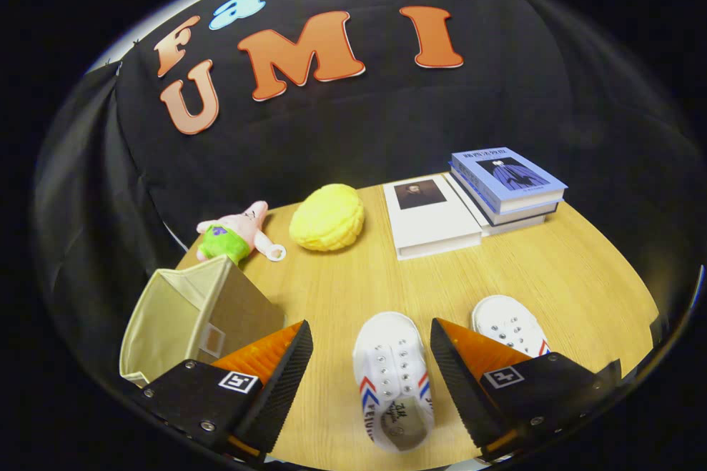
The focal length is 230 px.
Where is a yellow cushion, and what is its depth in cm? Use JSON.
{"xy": [327, 216], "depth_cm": 45.3}
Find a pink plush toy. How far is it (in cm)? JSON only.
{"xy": [234, 232], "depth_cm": 49.8}
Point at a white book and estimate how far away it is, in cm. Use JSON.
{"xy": [432, 218], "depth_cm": 46.8}
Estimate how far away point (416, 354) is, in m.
0.225
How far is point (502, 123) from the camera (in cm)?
64.9
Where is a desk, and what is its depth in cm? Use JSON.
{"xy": [334, 296], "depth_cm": 39.5}
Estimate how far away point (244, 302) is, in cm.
26.9
